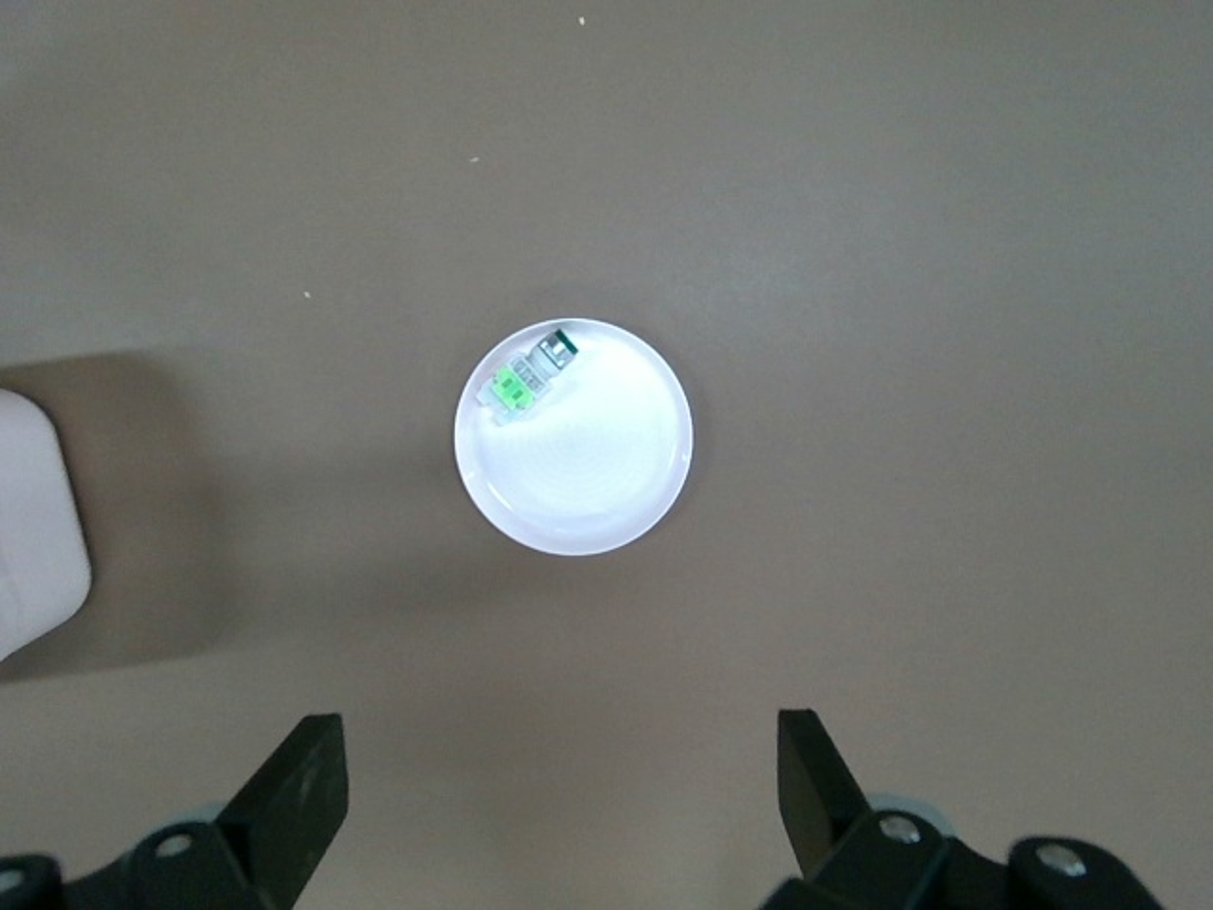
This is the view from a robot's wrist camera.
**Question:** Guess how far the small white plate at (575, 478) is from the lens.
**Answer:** 23.1 in.

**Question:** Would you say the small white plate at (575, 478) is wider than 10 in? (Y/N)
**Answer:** N.

